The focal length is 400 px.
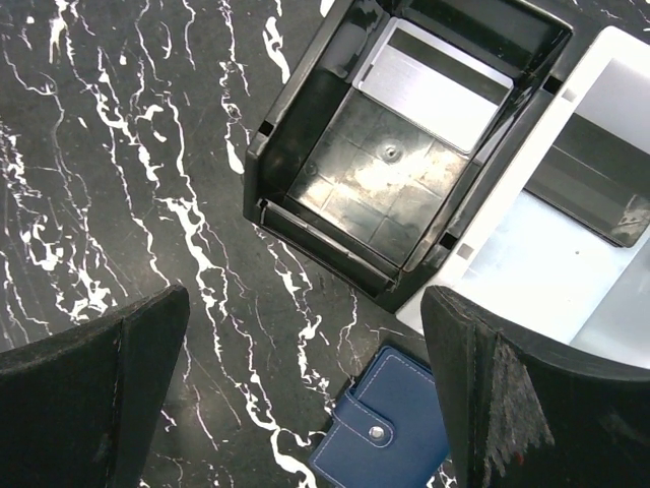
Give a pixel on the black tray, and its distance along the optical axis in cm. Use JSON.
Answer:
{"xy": [397, 172], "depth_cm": 27.7}

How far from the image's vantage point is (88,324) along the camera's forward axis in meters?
0.101

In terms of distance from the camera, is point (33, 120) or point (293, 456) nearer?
point (293, 456)

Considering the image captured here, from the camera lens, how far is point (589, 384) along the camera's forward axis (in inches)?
2.34

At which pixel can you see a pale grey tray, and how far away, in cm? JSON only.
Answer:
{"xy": [568, 234], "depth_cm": 26.1}

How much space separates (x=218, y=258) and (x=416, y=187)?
155 millimetres

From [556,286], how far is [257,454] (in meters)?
0.250

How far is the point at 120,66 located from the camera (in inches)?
12.21

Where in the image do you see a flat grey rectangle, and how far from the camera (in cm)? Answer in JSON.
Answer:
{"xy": [436, 92], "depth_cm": 26.4}

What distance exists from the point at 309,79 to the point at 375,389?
0.647 feet

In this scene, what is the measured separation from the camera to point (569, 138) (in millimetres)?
251

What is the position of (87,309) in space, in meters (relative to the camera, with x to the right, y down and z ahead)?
(-0.195, 0.051, 0.325)

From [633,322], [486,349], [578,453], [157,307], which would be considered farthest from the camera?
[633,322]

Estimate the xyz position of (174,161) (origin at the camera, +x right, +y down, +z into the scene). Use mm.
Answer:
(-117, -67, 307)

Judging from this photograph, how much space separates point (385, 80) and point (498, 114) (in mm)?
77

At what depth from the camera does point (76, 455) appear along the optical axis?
79 mm

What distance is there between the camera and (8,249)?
335mm

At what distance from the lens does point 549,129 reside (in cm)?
18.9

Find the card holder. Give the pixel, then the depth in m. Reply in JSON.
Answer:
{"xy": [386, 433], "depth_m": 0.264}

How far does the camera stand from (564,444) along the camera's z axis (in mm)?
67

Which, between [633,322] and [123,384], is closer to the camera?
[123,384]
